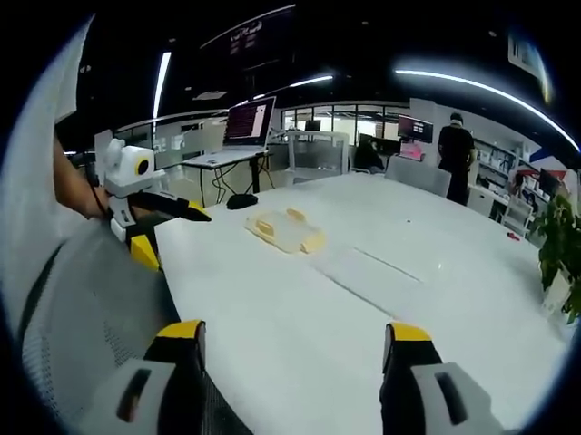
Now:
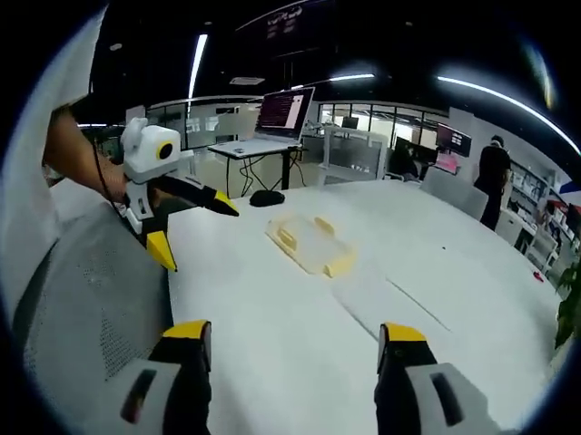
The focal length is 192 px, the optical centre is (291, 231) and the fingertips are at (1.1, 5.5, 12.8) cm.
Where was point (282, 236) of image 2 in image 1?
[260, 226]
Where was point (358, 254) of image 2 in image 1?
[329, 234]
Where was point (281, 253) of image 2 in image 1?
[260, 241]
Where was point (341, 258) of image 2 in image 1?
[314, 237]
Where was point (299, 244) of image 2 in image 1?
[275, 231]
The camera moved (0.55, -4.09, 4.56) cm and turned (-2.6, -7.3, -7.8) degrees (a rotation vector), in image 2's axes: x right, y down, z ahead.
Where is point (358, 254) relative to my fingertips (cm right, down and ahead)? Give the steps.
Same point in image 1: (329, 234)
Lens distortion: small
With the camera's turn undone = (329, 234) rotated by (2.6, 7.3, 7.8) degrees = (355, 232)
Shift in y = 232 − 254 = -22 px
Pixels from centre = 232 − 231 = 1 px
Depth = (focal length × move down − pixels from centre × move ahead) ÷ shift = (192 × (-4.09) − 1 × 4.56) ÷ (-22) = (-785.28 − 4.56) ÷ (-22) = -789.84 ÷ (-22) = 35.9 cm
Right of the camera ≈ 13.1 cm
Down from the camera ≈ 4.5 cm
Offset = (right, down, depth) − fingertips = (13.1, 4.5, 35.9) − (1.1, 5.5, 12.8) = (12.0, -1.0, 23.1) cm
Between the fingers? no
